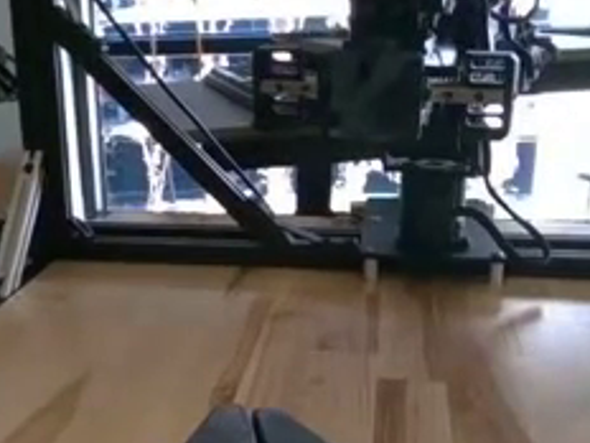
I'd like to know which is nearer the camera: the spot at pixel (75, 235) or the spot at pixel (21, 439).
spot at pixel (21, 439)
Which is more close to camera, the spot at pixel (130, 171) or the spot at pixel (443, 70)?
spot at pixel (443, 70)
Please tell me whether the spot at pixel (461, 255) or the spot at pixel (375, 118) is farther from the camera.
spot at pixel (461, 255)
